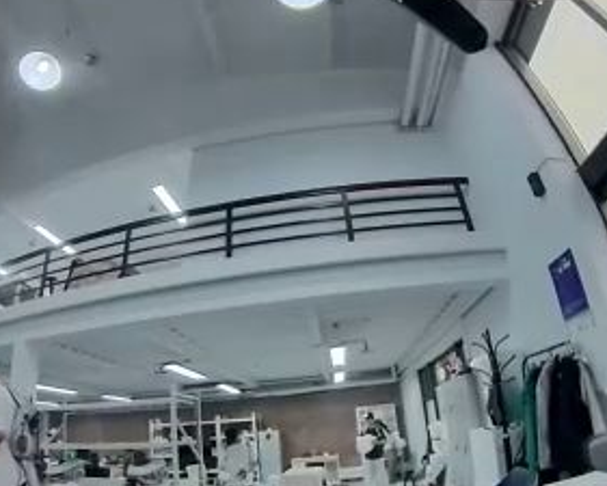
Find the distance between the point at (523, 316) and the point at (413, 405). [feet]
Somewhere around 13.2 ft.
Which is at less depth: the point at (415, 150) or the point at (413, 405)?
The nearer one is the point at (415, 150).
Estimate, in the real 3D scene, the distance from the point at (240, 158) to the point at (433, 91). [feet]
Straight line: 8.0 ft.
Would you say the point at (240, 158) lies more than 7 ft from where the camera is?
yes
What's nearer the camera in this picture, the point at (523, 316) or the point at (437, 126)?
I'd say the point at (523, 316).
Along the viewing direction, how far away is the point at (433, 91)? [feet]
Maybe 12.6 ft.
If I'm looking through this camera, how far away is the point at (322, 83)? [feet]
Depth: 14.8 ft.
